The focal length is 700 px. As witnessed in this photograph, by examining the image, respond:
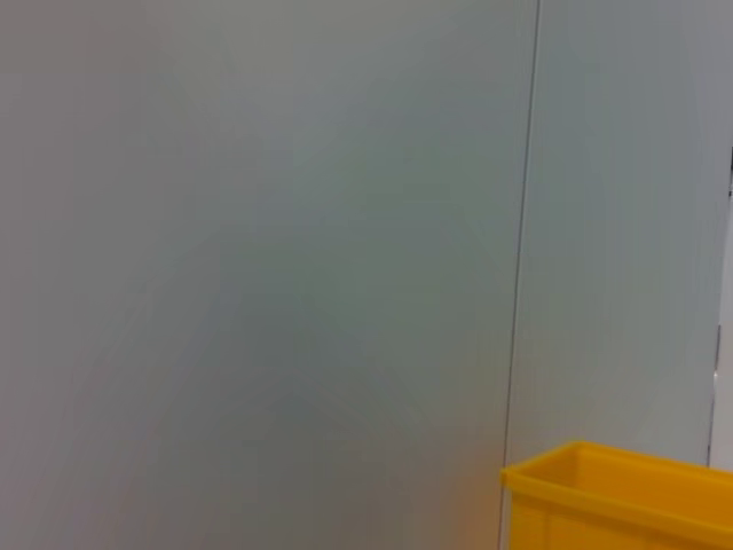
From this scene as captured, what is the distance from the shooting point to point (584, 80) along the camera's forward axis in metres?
0.616

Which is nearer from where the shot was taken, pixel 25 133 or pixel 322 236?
pixel 25 133

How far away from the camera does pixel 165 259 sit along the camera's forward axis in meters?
0.360

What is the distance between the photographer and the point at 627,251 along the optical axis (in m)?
0.687

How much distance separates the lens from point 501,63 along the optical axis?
0.535 metres

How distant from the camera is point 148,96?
0.349 meters

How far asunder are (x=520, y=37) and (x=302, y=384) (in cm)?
32.5

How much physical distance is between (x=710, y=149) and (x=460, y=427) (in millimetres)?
493

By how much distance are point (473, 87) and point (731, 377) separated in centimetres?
54.2

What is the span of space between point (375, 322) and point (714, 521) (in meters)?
0.296

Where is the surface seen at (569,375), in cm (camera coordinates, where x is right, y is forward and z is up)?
(18.9, 63.0, -8.7)

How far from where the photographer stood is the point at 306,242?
42.0cm

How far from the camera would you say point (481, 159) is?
1.729 ft

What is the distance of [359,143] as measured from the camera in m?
0.443

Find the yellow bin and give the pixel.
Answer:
(619, 494)

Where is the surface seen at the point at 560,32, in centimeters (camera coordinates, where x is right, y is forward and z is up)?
(16.8, 58.7, 20.5)

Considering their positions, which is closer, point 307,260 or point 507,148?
point 307,260

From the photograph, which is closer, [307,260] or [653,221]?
[307,260]
